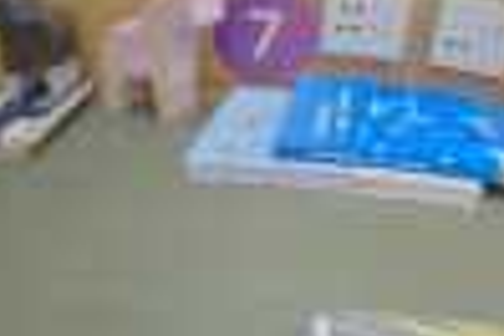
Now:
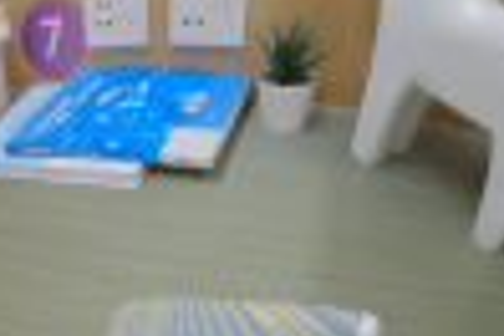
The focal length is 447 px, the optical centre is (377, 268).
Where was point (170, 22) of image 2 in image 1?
[433, 41]
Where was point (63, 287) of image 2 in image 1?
[477, 310]
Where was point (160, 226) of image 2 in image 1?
out of view
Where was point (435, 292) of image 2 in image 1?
out of view
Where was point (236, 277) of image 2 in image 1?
out of view
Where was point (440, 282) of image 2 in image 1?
out of view
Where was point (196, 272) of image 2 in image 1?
out of view
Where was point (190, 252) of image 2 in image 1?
out of view
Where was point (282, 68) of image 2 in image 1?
out of view
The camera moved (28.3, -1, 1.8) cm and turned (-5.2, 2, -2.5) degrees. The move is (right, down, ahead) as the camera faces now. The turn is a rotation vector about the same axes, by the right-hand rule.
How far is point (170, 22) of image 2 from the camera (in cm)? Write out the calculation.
Same point in image 1: (433, 41)
Lens distortion: too large to triangulate
Depth by eye: about 39.7 cm
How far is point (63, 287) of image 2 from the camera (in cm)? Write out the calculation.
Same point in image 1: (477, 310)
Lens distortion: too large to triangulate
Depth by eye: about 26.7 cm
